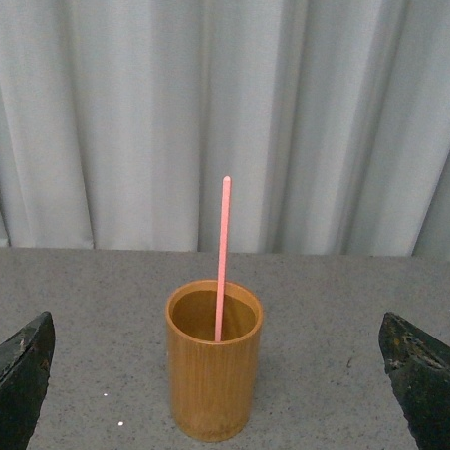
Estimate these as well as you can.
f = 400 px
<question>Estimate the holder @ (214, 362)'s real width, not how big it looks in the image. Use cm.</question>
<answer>7.5 cm</answer>
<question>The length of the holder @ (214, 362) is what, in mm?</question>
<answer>148 mm</answer>
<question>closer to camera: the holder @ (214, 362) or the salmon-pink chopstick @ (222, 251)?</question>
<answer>The holder</answer>
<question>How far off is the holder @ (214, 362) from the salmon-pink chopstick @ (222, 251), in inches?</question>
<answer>3.9 in</answer>
